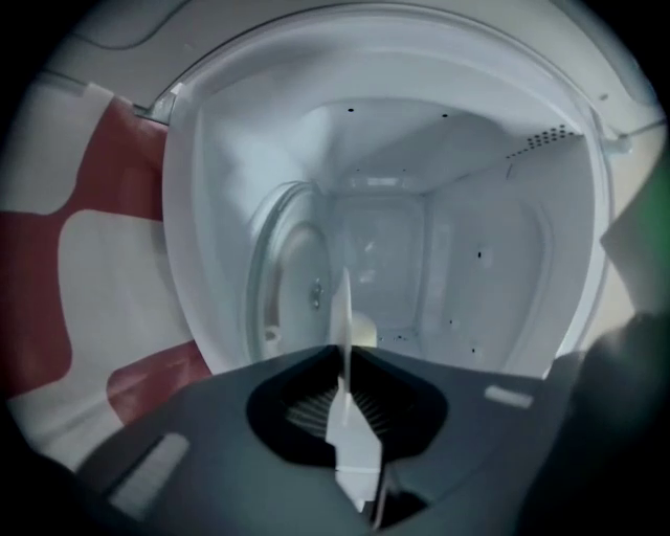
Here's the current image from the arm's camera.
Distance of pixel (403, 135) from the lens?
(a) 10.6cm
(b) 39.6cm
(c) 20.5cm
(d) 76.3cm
a
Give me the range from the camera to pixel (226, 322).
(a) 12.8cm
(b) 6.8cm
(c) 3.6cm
b
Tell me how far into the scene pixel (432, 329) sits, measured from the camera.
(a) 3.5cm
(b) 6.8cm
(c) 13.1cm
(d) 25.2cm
d
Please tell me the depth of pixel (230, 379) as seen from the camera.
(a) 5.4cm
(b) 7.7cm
a
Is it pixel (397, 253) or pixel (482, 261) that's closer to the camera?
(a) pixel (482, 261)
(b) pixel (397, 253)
a
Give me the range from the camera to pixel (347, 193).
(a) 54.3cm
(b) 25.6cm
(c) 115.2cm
b
